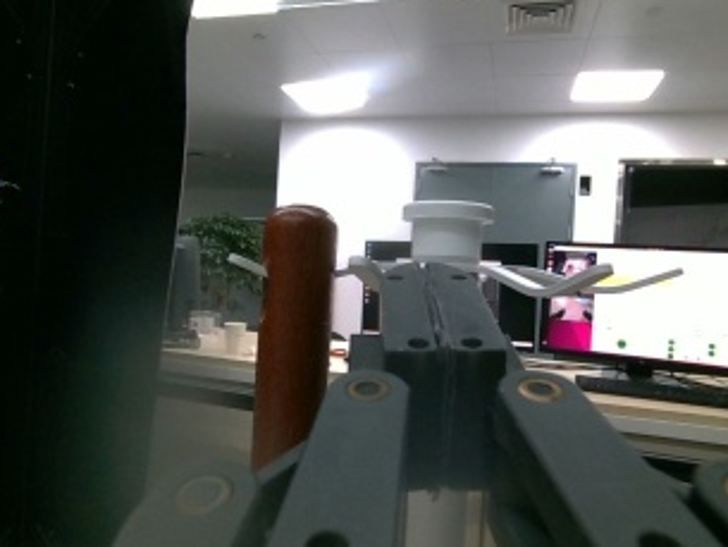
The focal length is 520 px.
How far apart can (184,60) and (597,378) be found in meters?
1.482

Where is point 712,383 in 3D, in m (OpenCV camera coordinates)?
(1.055, 0.332, 1.532)

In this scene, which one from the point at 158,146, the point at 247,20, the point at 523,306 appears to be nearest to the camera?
the point at 158,146

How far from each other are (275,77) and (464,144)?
171.2 centimetres

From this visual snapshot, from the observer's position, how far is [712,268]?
142.0cm

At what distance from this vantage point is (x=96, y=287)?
4.598ft

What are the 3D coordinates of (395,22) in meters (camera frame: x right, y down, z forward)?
(0.204, -1.623, 3.341)

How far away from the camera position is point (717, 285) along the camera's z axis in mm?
1415

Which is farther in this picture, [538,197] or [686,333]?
[538,197]

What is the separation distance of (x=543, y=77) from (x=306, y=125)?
228.1cm

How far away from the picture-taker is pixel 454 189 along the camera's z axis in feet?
14.962

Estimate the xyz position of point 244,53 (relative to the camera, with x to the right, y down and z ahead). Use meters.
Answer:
(-0.903, -1.672, 3.955)

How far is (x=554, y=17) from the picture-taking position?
3.101 m

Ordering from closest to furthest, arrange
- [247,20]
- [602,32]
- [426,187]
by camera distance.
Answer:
1. [602,32]
2. [247,20]
3. [426,187]

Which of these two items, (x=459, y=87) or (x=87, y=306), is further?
(x=459, y=87)

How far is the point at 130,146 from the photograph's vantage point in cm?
140.0

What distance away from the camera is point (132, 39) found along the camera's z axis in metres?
1.405

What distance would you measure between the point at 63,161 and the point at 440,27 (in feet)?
8.739

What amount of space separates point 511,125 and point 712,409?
3587mm

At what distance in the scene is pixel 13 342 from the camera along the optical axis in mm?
1390

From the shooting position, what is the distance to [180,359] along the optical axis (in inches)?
61.78

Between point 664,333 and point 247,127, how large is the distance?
4.551 m

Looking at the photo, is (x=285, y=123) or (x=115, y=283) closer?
(x=115, y=283)
